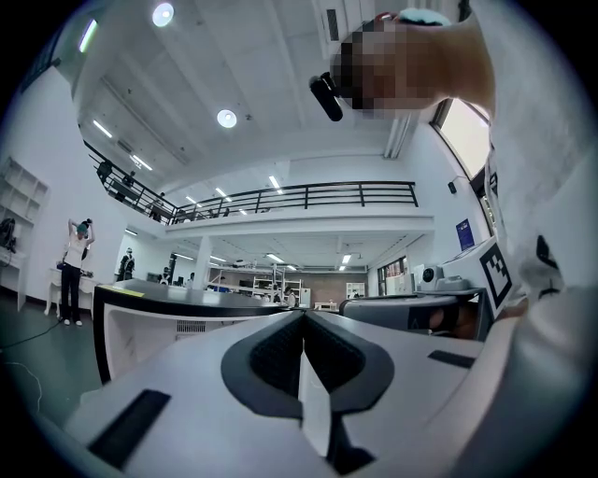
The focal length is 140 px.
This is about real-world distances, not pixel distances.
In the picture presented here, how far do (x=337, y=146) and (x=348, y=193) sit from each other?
149.4 cm

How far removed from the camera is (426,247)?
7.861 feet

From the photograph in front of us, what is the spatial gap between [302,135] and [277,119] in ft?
2.651

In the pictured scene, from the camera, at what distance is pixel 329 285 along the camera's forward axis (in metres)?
5.633

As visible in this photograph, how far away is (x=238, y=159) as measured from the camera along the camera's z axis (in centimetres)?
380.6

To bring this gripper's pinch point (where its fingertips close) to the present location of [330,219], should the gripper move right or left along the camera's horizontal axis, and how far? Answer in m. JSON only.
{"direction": "right", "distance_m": 0.547}

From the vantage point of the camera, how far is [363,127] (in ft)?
9.747

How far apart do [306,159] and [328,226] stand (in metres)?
2.293

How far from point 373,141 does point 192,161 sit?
5975 millimetres

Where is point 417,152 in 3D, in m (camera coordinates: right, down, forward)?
(2.544, -1.960, 2.278)

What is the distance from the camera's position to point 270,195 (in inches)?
133.28

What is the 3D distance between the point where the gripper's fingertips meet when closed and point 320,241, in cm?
330.7

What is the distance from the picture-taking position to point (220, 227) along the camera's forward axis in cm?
309.8

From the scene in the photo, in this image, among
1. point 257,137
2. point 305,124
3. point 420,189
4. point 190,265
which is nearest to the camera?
point 420,189

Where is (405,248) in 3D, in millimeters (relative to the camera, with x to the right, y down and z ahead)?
(2819, 198, 3304)

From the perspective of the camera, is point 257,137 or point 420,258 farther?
point 257,137

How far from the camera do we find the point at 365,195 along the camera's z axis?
287.7cm

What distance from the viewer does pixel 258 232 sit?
2842 mm

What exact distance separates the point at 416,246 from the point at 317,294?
159.96 inches

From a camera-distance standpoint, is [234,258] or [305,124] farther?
[234,258]

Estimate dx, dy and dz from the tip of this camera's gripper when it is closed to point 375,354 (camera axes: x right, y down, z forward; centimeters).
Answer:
(2.5, -0.3, -6.2)

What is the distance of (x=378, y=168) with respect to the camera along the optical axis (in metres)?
3.085

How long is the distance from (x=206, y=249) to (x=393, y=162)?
529.4cm

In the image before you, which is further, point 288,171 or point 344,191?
point 288,171

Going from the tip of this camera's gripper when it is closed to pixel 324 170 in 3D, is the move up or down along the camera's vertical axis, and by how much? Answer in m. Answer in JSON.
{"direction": "up", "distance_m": 1.885}

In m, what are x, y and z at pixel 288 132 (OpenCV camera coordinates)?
(-0.376, -3.141, 3.442)

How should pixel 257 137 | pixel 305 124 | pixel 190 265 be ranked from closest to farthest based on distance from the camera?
pixel 305 124 → pixel 257 137 → pixel 190 265
